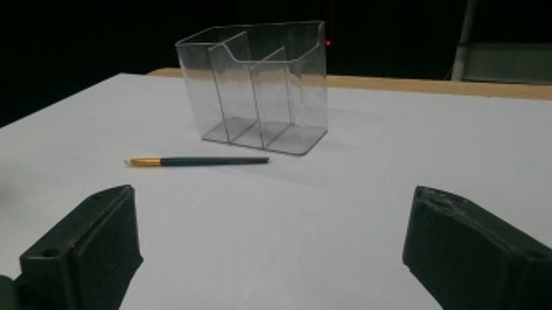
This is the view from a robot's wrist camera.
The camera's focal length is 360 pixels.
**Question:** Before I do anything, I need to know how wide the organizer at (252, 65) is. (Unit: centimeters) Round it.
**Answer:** 13 cm

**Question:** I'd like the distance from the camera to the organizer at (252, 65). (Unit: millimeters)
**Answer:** 296 mm

